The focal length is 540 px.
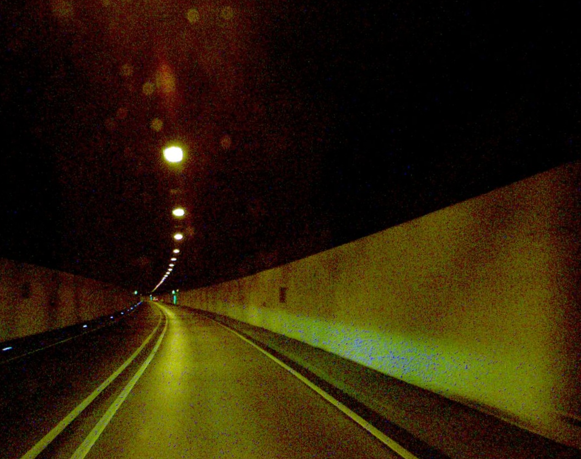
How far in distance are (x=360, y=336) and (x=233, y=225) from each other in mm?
14749

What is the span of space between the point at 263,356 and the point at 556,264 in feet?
29.8

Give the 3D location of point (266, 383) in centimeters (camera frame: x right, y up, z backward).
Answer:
(-44, -269, -936)

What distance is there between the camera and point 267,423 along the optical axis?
6.20 m

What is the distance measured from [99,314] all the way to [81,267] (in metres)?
9.41

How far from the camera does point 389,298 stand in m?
9.79

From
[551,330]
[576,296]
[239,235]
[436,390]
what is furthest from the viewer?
[239,235]

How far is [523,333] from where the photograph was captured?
19.7 feet

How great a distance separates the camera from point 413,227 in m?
9.06

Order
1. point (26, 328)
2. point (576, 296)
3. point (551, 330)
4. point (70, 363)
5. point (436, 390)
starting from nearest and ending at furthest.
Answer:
point (576, 296) < point (551, 330) < point (436, 390) < point (70, 363) < point (26, 328)

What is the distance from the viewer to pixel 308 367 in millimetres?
11079

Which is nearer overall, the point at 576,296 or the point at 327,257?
the point at 576,296

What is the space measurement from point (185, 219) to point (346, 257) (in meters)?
11.9

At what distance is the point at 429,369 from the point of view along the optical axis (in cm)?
802

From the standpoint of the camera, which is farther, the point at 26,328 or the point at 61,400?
the point at 26,328

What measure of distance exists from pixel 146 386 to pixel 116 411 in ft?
6.76

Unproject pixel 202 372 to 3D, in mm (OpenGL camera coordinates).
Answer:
(-1787, -2839, -10499)

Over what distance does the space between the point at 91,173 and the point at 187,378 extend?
7.06 m

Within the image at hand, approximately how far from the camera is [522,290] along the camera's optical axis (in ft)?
20.0

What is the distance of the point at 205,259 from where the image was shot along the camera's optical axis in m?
46.1

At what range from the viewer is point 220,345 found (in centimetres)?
1706

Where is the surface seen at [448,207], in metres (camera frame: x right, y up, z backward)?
(2.09, 0.26, -7.87)

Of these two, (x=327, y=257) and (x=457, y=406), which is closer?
(x=457, y=406)
